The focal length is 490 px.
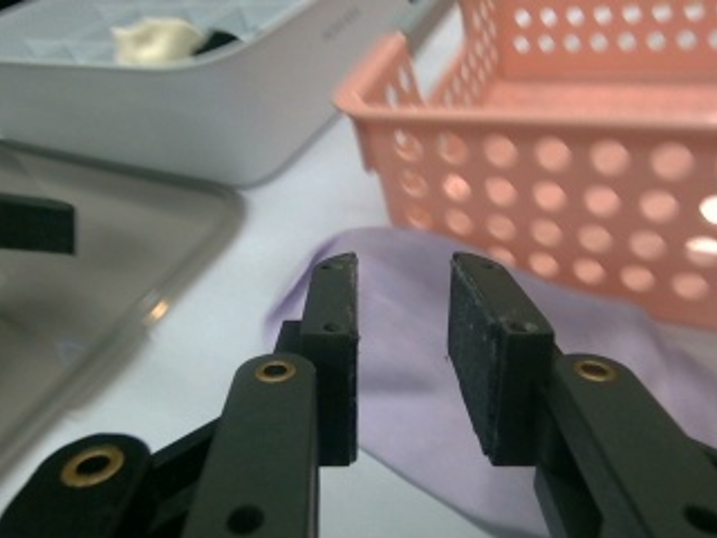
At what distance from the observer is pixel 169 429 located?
18.3 centimetres

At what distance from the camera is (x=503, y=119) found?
13.6 cm

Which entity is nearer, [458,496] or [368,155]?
[458,496]

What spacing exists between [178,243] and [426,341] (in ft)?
0.497

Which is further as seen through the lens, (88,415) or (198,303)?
(198,303)

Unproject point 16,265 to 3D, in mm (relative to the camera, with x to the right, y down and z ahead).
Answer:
(-195, -2, 280)

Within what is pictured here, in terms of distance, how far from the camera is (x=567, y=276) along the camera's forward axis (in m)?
0.172

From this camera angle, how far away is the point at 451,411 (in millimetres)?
164

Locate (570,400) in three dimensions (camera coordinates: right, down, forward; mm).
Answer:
(27, 17, 61)

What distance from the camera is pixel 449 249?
0.597 feet

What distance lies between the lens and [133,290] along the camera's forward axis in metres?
0.241

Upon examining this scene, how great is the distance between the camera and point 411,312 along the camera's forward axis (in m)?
0.182

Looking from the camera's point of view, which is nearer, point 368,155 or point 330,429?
point 330,429

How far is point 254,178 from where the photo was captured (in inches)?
11.19

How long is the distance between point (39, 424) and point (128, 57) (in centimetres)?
20.7

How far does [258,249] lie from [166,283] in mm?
47

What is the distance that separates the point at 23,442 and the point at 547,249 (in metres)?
0.210

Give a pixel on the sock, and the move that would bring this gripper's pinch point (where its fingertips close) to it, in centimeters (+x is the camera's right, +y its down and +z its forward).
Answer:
(588, 337), offset (6.3, 1.5, 4.2)
